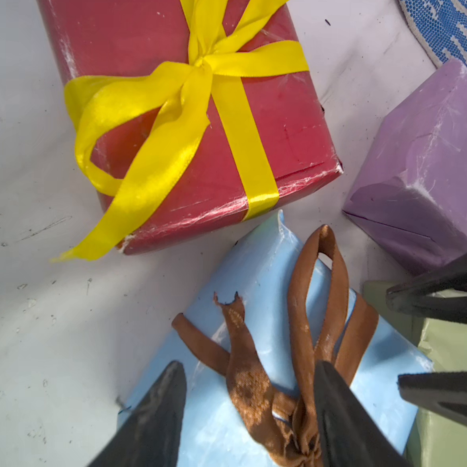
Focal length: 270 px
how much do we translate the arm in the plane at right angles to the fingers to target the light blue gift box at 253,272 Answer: Left: 0.0 centimetres, up: 0.7 centimetres
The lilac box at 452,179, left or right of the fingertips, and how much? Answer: Right: 14.5 centimetres
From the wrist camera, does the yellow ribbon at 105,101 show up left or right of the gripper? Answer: Left
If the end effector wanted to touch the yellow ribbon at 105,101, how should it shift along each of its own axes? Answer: Left: 5.8 centimetres, up: 8.1 centimetres, forward: 5.1 centimetres
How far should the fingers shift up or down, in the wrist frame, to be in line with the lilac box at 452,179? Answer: Up: 2.7 centimetres
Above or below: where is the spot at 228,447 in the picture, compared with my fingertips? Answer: Below
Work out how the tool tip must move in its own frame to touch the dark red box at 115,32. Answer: Left: 6.6 centimetres, up: 10.7 centimetres, forward: 9.2 centimetres
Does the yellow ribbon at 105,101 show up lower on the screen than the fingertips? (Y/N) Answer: N
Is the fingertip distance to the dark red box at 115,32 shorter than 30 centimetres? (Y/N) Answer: Y
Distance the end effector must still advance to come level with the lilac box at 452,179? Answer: 12.7 centimetres
